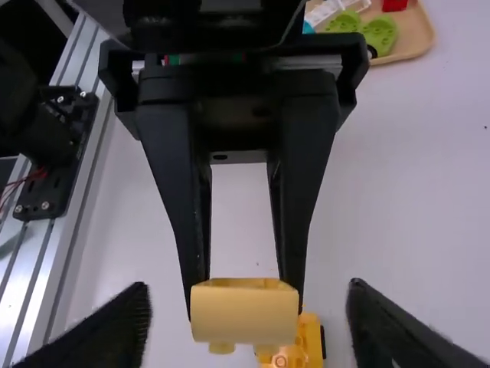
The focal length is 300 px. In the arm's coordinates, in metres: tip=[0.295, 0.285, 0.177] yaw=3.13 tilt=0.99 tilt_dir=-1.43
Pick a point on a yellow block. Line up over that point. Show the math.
Yellow block: at (245, 317)
Going straight down, the gripper lands at: (248, 297)
Gap right in the picture ~ 0.000 m
Gap up in the picture ~ -0.006 m
Picture right, in the arm's axes = (cos(yaw), sin(yaw)) = (cos(3.13), sin(3.13)) = (-1.000, 0.012)
Picture up, in the arm's axes = (-sin(yaw), cos(yaw)) = (-0.012, -1.000)
Move = gap right * picture right + gap up * picture up = 0.000 * (-1.000, 0.012) + (-0.006) * (-0.012, -1.000) = (0.000, 0.006) m
New position = tip + move = (0.295, 0.285) + (0.000, 0.006) = (0.295, 0.291) m
Distance to move = sqrt(0.000**2 + 0.006**2) = 0.006 m
Lined up already (within 0.02 m)? 0.006 < 0.02, so yes
